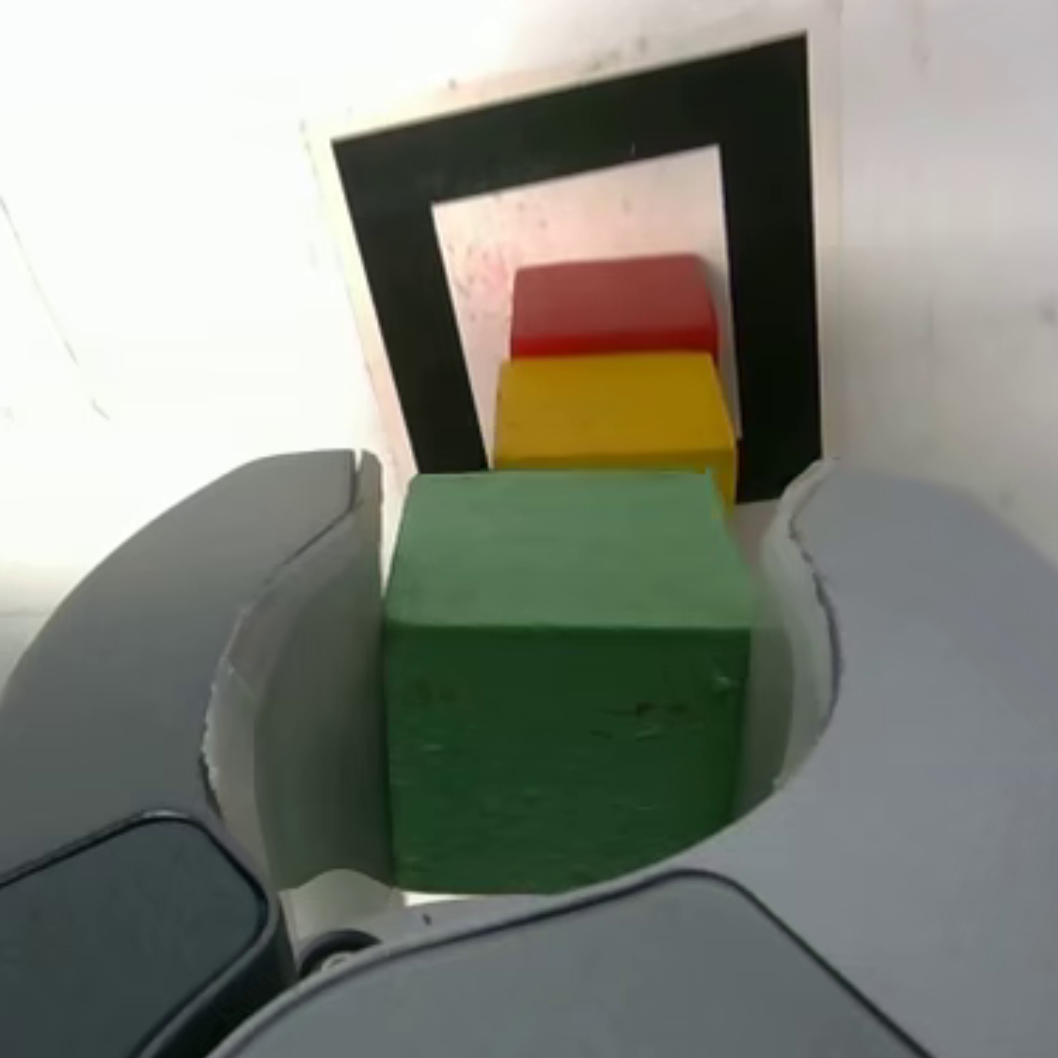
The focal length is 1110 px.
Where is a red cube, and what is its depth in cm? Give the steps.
Pixel: (605, 303)
Opposite edges: (514, 307), (712, 307)
Size in the image = 712 - 514 = 198 px
True size ≈ 4.0 cm
Depth = focal length * true size / size in the image = 1110 * 4.0 / 198 = 22.4 cm
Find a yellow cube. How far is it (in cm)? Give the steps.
Pixel: (636, 410)
Opposite edges: (497, 395), (732, 429)
Size in the image = sqrt((732 - 497)^2 + (429 - 395)^2) = 237 px
True size ≈ 4.3 cm
Depth = focal length * true size / size in the image = 1110 * 4.3 / 237 = 20.1 cm
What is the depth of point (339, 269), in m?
0.25
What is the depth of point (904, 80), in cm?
21.6
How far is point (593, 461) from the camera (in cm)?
18.5
